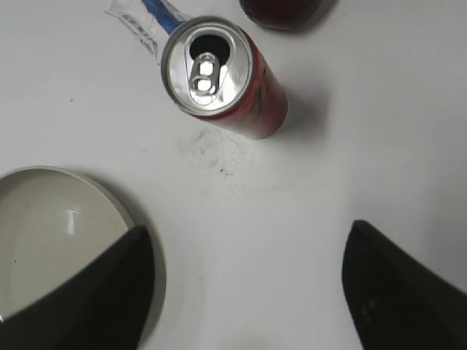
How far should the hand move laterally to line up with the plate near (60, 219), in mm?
It comes to 185 millimeters left.

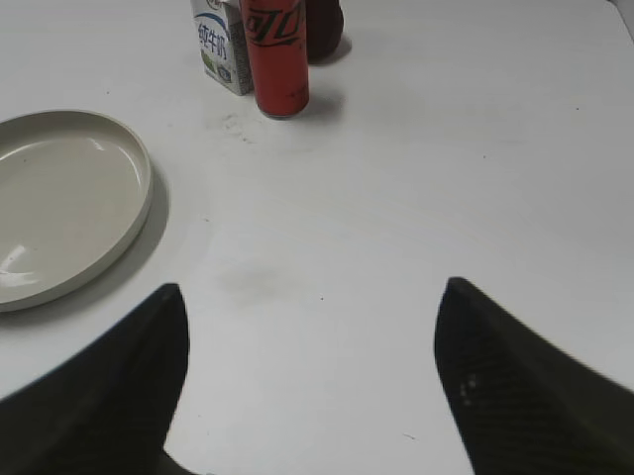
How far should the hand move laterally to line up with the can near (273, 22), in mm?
It comes to 27 millimeters left.

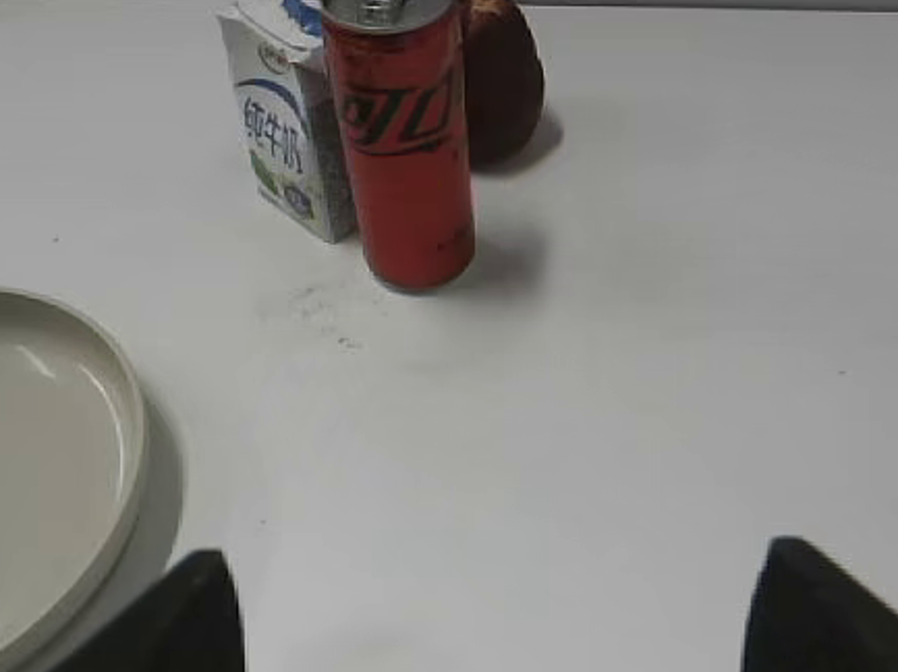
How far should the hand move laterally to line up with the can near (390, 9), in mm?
It comes to 35 millimeters left.

